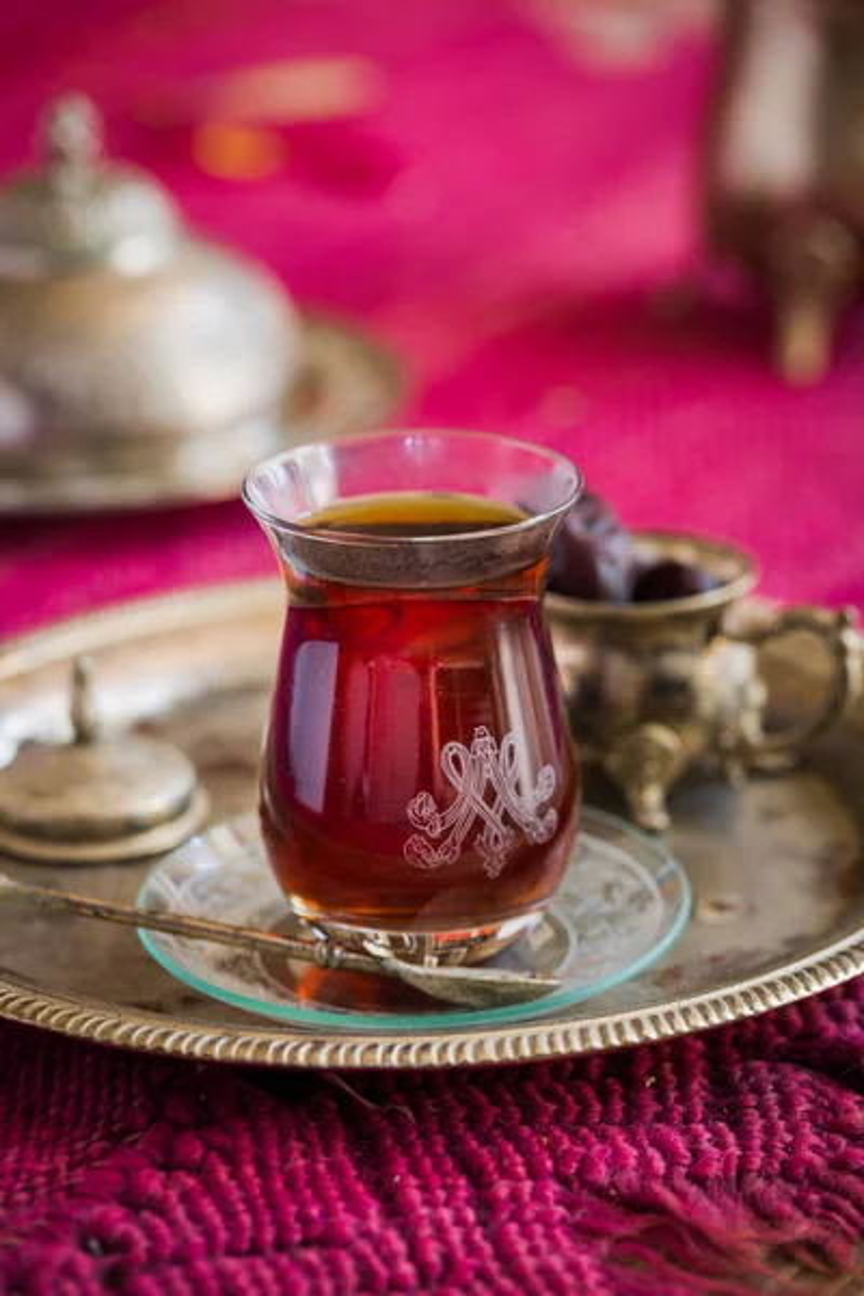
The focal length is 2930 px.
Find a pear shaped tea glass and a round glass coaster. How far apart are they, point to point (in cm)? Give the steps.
Pear shaped tea glass: at (417, 692), depth ≈ 52.2 cm
Round glass coaster: at (567, 942), depth ≈ 54.8 cm
Offset across the image ≈ 5.5 cm
Depth offset = 54.8 − 52.2 = 2.6 cm
Distance = √(offset across the image² + depth offset²) = √(5.5² + 2.6²) = 6.1 cm
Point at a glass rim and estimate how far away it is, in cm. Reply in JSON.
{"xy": [400, 437], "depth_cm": 57.3}
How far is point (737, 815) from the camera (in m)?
0.62
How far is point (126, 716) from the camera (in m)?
0.67
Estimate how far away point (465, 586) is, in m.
0.52
